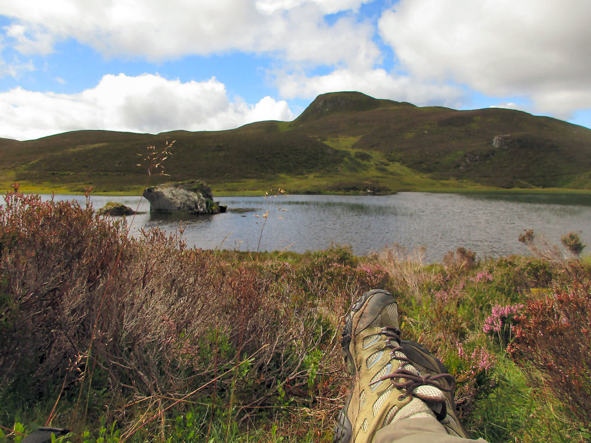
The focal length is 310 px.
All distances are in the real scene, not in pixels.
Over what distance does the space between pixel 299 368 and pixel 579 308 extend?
6.35 ft

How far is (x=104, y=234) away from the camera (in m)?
2.61

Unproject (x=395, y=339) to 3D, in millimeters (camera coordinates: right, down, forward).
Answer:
(686, 808, 2121)

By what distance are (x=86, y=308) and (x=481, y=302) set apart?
187 inches

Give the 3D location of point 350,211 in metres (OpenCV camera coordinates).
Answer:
(4.85, -0.87, 27.50)

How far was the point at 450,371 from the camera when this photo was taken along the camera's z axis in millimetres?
2158

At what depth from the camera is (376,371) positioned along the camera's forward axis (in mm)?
1859

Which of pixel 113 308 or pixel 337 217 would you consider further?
pixel 337 217

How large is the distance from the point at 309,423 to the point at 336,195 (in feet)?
154

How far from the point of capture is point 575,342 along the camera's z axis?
1.82m

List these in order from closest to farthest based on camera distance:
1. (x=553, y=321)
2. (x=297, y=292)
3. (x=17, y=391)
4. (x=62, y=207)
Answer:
1. (x=17, y=391)
2. (x=553, y=321)
3. (x=62, y=207)
4. (x=297, y=292)

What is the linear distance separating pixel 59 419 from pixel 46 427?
0.65 metres

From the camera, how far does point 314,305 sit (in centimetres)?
302

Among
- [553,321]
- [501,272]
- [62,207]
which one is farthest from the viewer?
[501,272]

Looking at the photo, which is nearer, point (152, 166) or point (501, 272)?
point (152, 166)

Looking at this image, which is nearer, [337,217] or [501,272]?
[501,272]

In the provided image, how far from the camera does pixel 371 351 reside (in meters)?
2.05

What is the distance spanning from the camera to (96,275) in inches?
94.9

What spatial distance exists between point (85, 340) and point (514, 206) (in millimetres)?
39823

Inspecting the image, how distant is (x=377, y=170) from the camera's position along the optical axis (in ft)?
262

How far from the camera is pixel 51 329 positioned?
1.86 m

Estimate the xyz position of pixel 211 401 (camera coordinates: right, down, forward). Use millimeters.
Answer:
(-518, 1107, 1904)

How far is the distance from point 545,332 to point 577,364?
235mm
